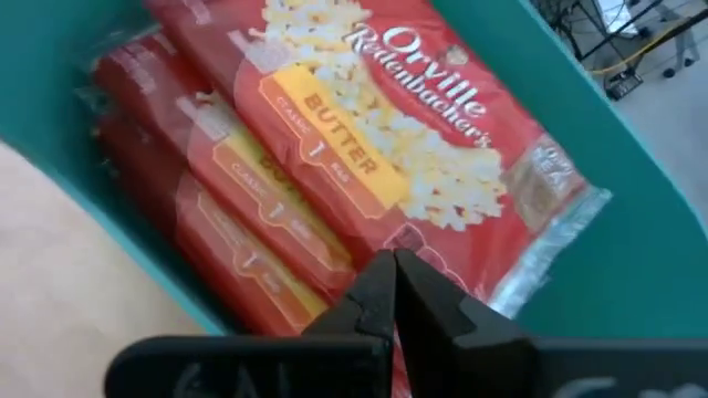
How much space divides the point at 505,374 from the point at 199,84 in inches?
4.85

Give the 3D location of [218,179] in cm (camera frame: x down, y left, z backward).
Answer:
(-0.7, 4.4, -11.4)

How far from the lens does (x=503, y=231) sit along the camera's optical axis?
0.391 feet

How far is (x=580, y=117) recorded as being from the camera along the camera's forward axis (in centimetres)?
17.0

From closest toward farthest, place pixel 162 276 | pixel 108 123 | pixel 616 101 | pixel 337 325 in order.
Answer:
1. pixel 337 325
2. pixel 162 276
3. pixel 108 123
4. pixel 616 101

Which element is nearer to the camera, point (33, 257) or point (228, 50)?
point (228, 50)

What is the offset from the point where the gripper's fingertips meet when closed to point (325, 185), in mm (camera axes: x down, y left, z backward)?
(-23, 20, -3)

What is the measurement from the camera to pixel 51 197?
0.522ft

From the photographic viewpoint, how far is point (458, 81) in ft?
0.434

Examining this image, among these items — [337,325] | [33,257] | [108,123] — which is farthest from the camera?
[33,257]

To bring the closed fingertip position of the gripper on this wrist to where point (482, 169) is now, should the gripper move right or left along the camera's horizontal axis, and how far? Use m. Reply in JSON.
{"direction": "right", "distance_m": 0.033}

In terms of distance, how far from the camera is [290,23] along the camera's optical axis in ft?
0.422

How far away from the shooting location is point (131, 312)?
160 mm

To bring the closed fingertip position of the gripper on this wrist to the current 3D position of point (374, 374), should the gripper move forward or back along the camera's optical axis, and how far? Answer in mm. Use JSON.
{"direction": "back", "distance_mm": 73}

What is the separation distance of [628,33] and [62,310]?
2.888 meters

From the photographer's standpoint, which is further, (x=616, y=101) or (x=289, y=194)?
(x=616, y=101)

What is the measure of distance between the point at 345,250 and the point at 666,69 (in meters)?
3.203

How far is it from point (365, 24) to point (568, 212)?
100mm

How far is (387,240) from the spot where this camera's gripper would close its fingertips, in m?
0.007

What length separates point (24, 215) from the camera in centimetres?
15.3

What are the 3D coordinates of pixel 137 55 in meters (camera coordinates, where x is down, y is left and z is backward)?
(-0.050, 0.075, -0.122)

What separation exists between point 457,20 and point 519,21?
0.029 metres

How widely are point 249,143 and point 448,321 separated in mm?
86

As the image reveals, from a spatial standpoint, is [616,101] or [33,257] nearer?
[33,257]

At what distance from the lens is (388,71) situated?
0.422ft

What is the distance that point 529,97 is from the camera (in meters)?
0.177

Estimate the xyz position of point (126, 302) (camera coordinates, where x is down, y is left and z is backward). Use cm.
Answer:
(4.6, 10.3, -16.0)
